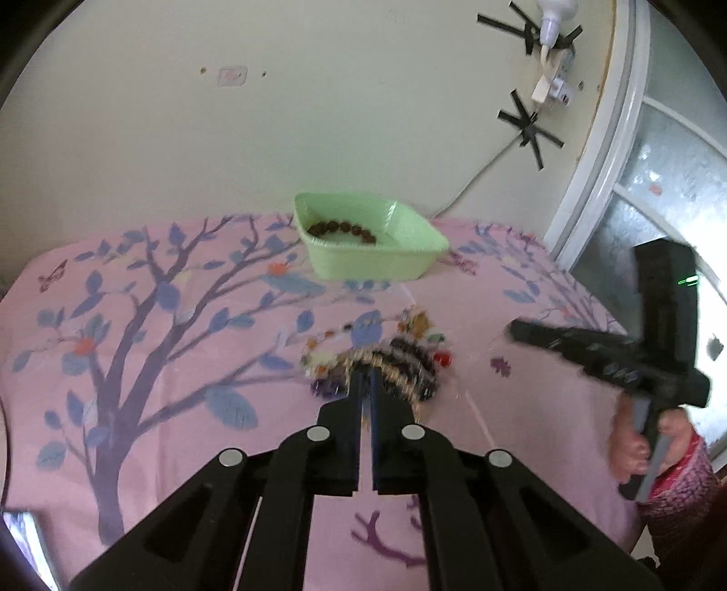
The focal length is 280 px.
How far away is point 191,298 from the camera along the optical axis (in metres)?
0.240

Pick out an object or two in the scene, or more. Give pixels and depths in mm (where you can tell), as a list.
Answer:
- green basket [409, 259]: 301 mm
- pink tree-print cloth [182, 364]: 186 mm
- brown bead bracelet [341, 227]

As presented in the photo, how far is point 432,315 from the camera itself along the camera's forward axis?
29.6cm

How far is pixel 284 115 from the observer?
0.285 metres

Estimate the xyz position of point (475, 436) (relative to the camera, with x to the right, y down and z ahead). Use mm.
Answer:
(88, 102, 194)

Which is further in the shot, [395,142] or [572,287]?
[572,287]

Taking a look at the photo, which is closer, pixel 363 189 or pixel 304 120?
pixel 304 120

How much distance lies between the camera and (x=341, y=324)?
0.846 feet

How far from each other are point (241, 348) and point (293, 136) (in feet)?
0.918

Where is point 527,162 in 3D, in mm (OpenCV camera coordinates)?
(342, -307, 454)

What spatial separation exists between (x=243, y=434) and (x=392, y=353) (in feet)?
0.428

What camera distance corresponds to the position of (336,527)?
0.130 meters

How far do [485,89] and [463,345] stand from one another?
0.416 meters

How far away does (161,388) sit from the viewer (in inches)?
6.50

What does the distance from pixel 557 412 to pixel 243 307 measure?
333mm

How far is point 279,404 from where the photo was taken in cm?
18.5

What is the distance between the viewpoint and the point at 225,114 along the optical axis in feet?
0.832
